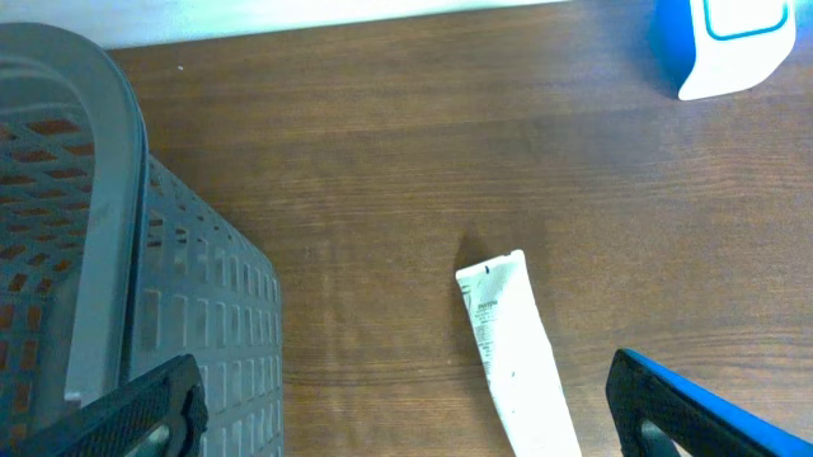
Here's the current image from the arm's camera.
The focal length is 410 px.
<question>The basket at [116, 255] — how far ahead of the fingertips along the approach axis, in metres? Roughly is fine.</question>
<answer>Around 0.05 metres.</answer>
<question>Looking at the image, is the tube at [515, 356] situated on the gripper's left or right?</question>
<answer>Right.</answer>
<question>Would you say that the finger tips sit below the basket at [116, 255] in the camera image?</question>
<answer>Yes.</answer>
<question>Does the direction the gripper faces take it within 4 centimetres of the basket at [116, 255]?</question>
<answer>No.</answer>
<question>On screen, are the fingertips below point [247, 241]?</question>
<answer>Yes.</answer>
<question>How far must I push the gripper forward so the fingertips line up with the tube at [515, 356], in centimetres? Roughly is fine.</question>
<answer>Around 20 centimetres.</answer>
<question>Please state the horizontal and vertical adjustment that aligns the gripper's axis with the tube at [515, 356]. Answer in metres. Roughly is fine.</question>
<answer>Right 0.09 metres / down 0.18 metres.</answer>
